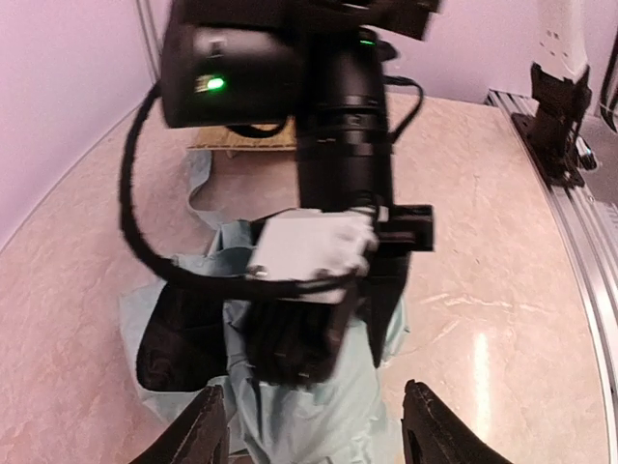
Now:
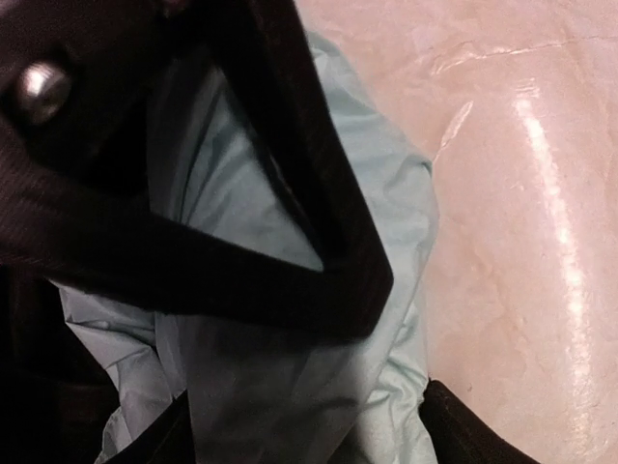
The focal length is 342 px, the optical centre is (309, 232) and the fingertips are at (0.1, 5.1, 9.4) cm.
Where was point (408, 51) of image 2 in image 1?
[439, 289]
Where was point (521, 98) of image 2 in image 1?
[480, 323]
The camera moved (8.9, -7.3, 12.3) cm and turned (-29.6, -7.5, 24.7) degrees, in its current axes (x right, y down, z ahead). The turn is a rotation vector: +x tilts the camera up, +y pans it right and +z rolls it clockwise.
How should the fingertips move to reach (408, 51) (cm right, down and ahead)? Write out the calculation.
Match in image 1: (439, 289)
Lens distortion: large, but it mostly cancels out here
With the camera's turn undone = (439, 289) rotated by (29.6, 7.5, -24.7) degrees = (481, 26)
Disparity in x = 481 - 408 = 73 px
Pixels from centre = 481 - 309 = 172 px
Depth = (focal length · move right - pixels from centre · move ahead) / disparity = (342 · 8.9 - 172 · 12.3) / 73 = (3043.8 - 2115.6) / 73 = 928.2 / 73 = 12.7 cm
Right of the camera ≈ 4.2 cm
Down from the camera ≈ -7.7 cm
From the fingertips = (right, down, depth) - fingertips = (4.2, -7.7, 12.7) - (0.1, 5.1, 9.4) = (4.1, -12.8, 3.3) cm
Would the fingertips close on that exact spot? no
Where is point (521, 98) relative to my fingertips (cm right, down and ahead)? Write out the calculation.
Match in image 1: (480, 323)
Lens distortion: too large to triangulate
Estimated depth ≈ 10.1 cm
Right of the camera ≈ 7.7 cm
Down from the camera ≈ -4.9 cm
From the fingertips = (right, down, depth) - fingertips = (7.7, -4.9, 10.1) - (0.1, 5.1, 9.4) = (7.6, -10.0, 0.7) cm
Would the fingertips close on that exact spot? no
